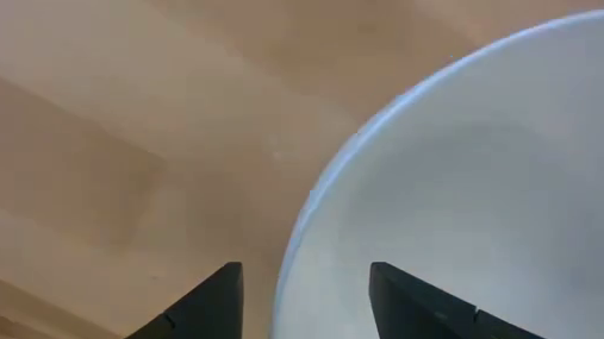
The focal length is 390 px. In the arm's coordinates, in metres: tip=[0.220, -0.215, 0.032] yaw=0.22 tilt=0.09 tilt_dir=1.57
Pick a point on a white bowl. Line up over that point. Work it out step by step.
White bowl: at (489, 189)
Going straight down, the gripper lands at: (306, 237)
Gap right in the image ≈ 0.070 m
Gap up in the image ≈ 0.017 m
Image right, in the arm's axes = (cos(yaw), sin(yaw)) = (cos(0.22), sin(0.22)) = (0.976, 0.218)
Image up, in the arm's axes = (-sin(yaw), cos(yaw)) = (-0.218, 0.976)
Move = gap right × image right + gap up × image up = 0.070 × (0.976, 0.218) + 0.017 × (-0.218, 0.976) = (0.065, 0.032) m
Target = tip + move = (0.220, -0.215) + (0.065, 0.032) = (0.285, -0.183) m
Distance to move = √(0.065² + 0.032²) = 0.072 m
Already lined up (within 0.02 m)? 0.072 ≥ 0.02, so no
